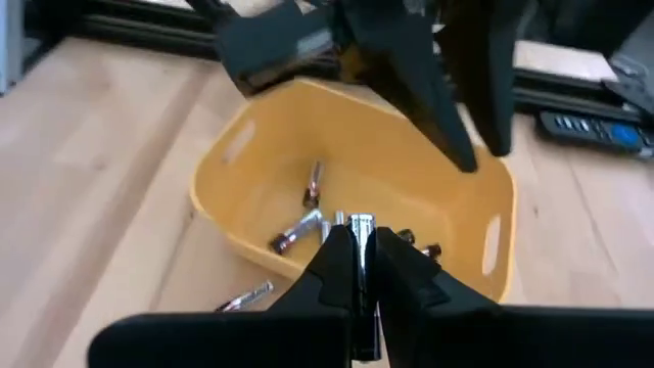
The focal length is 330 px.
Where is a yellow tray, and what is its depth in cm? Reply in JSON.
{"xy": [391, 178], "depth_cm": 30.6}
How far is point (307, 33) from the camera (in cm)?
12.5
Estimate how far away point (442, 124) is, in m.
0.141
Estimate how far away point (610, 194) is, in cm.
33.7
